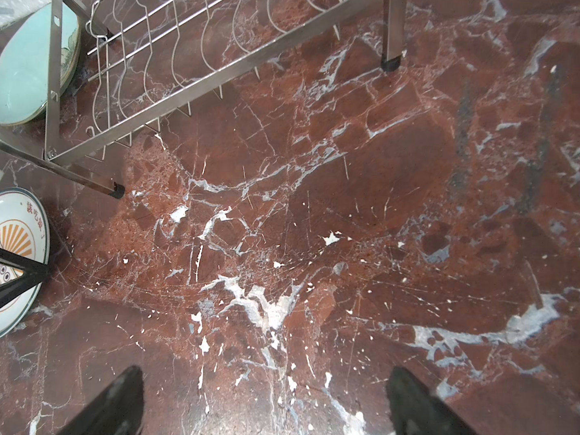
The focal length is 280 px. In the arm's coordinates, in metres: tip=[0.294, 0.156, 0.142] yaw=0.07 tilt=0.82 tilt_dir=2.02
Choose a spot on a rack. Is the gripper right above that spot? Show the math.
Rack: at (205, 9)
Spot straight below the gripper: (322, 337)
Error right in the image ≈ -0.117 m
Error up in the image ≈ 0.353 m
Image right, in the arm's axes = (cos(yaw), sin(yaw)) = (cos(0.07), sin(0.07)) = (0.998, 0.070)
Image up, in the arm's axes = (-sin(yaw), cos(yaw)) = (-0.070, 0.998)
Move = error right · image right + error up · image up = -0.117 · (0.998, 0.070) + 0.353 · (-0.070, 0.998) = (-0.141, 0.344) m
Target = tip + move = (0.294, 0.156) + (-0.141, 0.344) = (0.153, 0.500) m
Length of the move = √((-0.141)² + 0.344²) = 0.372 m
Lined up (within 0.02 m)? 0.372 ≥ 0.02, so no
